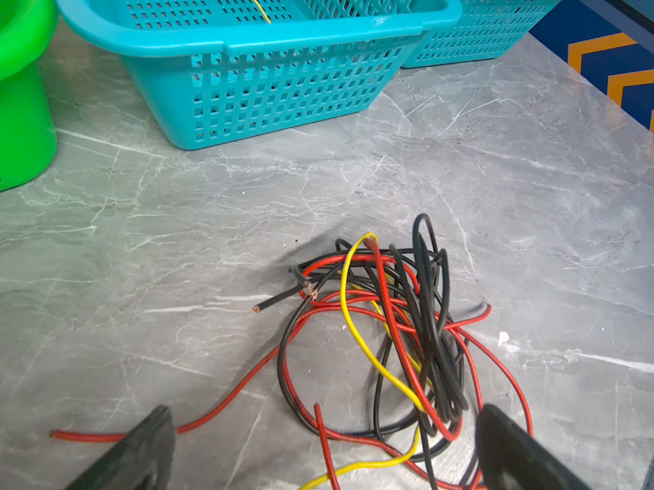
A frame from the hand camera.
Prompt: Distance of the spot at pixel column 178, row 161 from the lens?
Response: 24.0 cm

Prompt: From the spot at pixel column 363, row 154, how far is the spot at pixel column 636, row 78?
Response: 52.1 cm

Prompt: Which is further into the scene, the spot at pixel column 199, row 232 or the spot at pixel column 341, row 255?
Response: the spot at pixel column 199, row 232

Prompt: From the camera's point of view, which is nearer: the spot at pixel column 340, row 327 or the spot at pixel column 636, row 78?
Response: the spot at pixel column 340, row 327

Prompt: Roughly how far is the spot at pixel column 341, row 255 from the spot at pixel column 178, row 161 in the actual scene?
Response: 14.9 cm

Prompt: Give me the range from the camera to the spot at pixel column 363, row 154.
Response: 29.1 cm

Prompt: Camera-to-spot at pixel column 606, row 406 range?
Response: 23.1 cm

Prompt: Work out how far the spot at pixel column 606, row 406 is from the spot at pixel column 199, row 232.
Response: 32.1 cm

